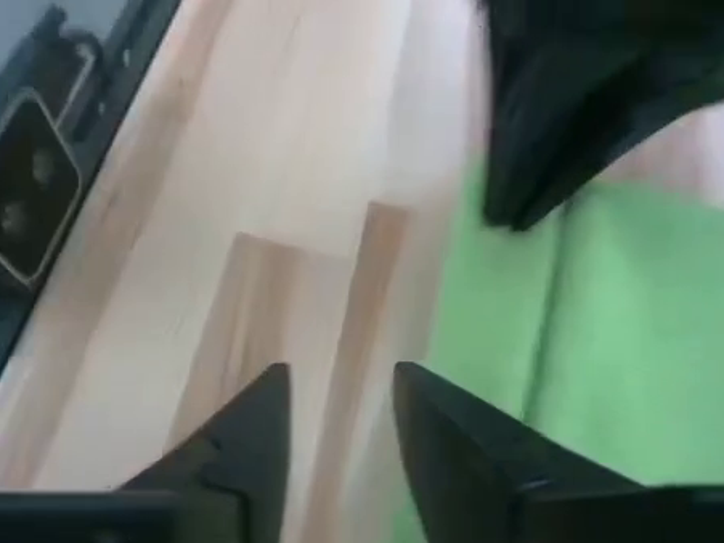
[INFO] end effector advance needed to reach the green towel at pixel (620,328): 69 mm.
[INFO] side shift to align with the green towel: 104 mm right.
